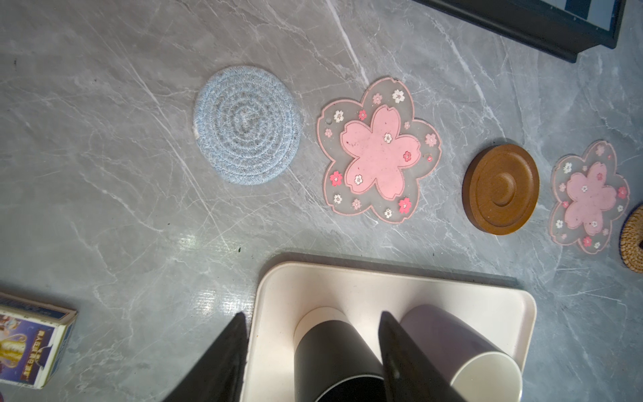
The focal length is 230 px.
is the blue-grey coaster at (246, 112) thinner than 25 cm across
Yes or no?
Answer:
yes
Looking at this photo, what's the depth of the blue-grey coaster at (246, 112)? Tell me briefly.
Answer:
Depth: 22.5 cm.
